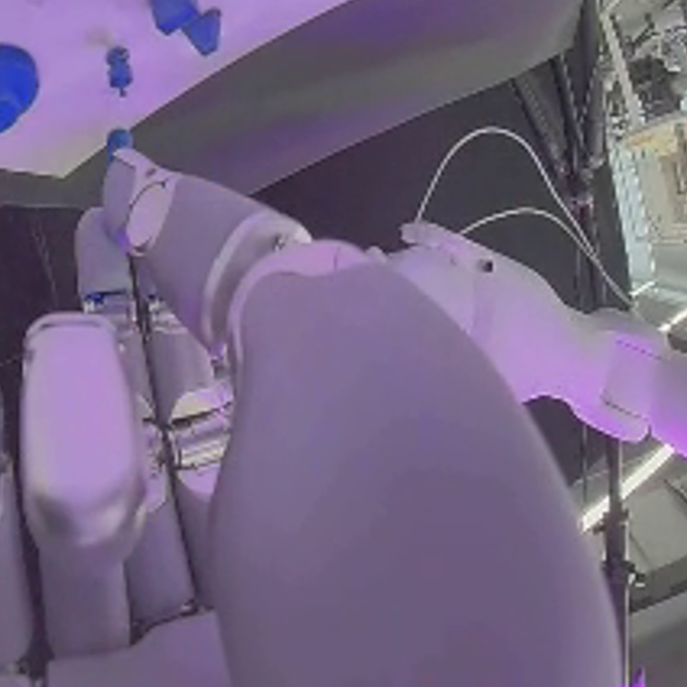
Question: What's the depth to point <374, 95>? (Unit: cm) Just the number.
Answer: 50.5

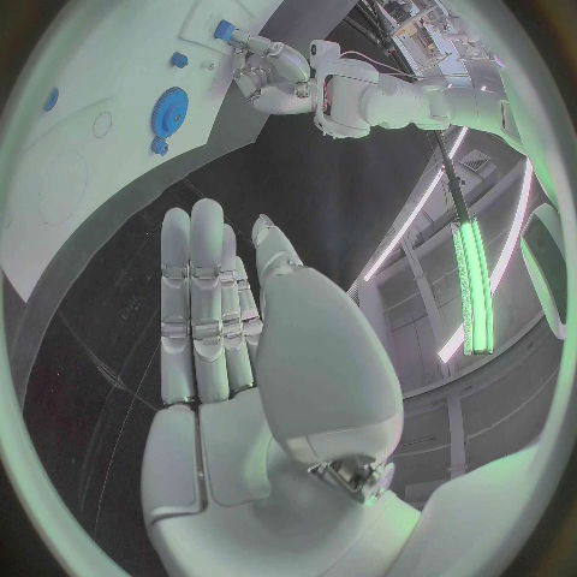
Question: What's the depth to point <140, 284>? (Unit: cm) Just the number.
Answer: 53.1

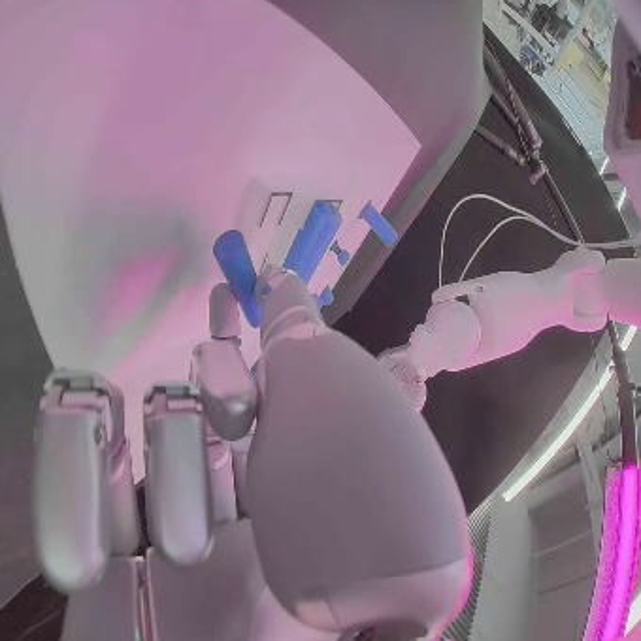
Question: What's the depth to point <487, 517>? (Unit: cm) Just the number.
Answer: 146.1

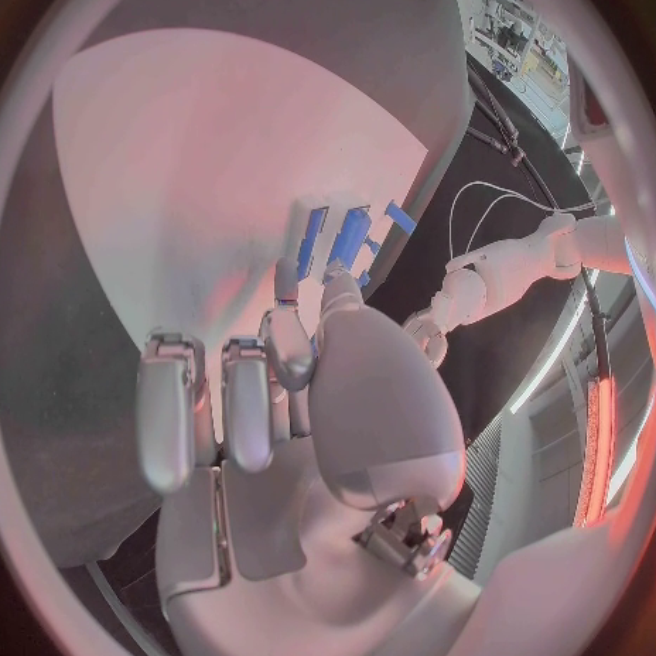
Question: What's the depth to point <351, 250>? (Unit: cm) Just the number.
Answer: 14.9

